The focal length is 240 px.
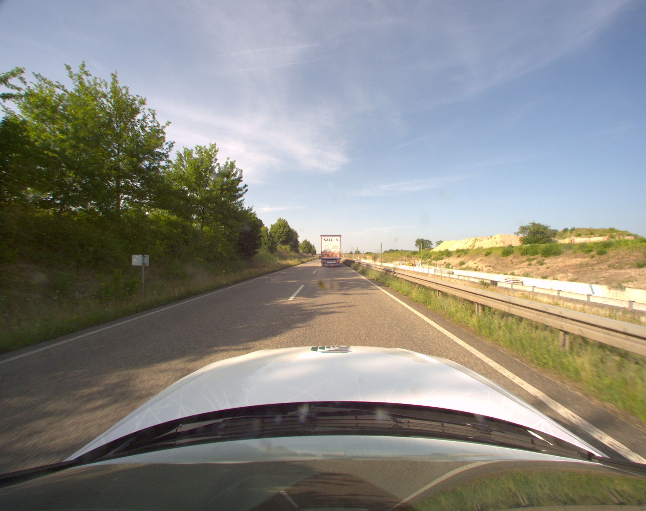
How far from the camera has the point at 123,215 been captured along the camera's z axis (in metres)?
12.1

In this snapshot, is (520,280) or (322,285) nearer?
(322,285)

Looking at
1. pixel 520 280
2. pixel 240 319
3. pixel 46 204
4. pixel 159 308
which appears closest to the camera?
pixel 240 319

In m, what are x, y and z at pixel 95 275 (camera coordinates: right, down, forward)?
(-9.37, 0.85, 9.75)

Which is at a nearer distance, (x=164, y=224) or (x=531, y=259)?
(x=164, y=224)

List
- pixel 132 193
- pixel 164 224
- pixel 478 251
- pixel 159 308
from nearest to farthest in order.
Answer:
pixel 159 308, pixel 132 193, pixel 164 224, pixel 478 251

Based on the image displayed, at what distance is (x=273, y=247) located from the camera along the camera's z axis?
46508 millimetres

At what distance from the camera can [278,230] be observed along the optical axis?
59051 mm

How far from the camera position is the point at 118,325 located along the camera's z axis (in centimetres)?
562

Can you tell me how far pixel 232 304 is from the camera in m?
7.78

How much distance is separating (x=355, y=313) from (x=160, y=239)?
14844 mm

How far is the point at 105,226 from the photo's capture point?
37.3ft

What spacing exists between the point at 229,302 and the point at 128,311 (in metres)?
2.61

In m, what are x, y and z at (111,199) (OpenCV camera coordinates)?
(-8.56, -2.13, 9.56)

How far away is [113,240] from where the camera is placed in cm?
1071

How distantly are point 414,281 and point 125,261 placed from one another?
1210 cm

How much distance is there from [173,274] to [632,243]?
2533 inches

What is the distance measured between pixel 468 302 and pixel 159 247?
49.5ft

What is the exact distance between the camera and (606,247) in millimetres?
42515

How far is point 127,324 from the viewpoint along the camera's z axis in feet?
18.7

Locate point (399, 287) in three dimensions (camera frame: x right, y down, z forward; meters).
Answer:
(2.95, 1.37, 9.93)

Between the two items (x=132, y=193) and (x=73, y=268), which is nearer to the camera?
(x=73, y=268)

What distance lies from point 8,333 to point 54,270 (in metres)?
5.69
